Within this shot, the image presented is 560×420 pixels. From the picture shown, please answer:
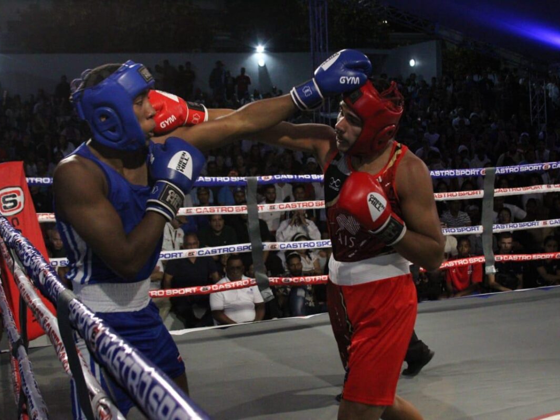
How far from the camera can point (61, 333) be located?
1.14m

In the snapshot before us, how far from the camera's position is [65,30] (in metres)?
14.0

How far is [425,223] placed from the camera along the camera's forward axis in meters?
2.09

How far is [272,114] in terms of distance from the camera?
2115 mm

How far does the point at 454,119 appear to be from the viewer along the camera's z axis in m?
12.1

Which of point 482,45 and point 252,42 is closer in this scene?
point 482,45

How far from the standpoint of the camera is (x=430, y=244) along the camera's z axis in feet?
6.76

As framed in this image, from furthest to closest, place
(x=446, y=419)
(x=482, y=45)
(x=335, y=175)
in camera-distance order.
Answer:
(x=482, y=45) > (x=446, y=419) > (x=335, y=175)

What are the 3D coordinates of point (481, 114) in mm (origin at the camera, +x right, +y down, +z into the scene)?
(3924, -1870, 12891)

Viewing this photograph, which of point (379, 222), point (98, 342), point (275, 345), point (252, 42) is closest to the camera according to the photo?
point (98, 342)

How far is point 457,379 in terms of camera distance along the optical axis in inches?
126

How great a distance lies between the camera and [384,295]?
212 centimetres

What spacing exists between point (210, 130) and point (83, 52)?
12803 millimetres

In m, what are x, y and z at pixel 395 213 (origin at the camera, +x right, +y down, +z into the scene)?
(0.38, 0.01, 2.19)

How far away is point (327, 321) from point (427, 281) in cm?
140

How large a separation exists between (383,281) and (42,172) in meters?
6.66

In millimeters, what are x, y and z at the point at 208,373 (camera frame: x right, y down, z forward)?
(-371, 841, 3395)

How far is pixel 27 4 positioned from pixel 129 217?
14.3m

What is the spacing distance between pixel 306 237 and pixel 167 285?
137 cm

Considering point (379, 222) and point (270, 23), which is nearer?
point (379, 222)

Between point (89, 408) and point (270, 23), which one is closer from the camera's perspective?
point (89, 408)

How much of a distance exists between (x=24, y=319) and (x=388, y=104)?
50.3 inches

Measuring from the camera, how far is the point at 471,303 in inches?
181
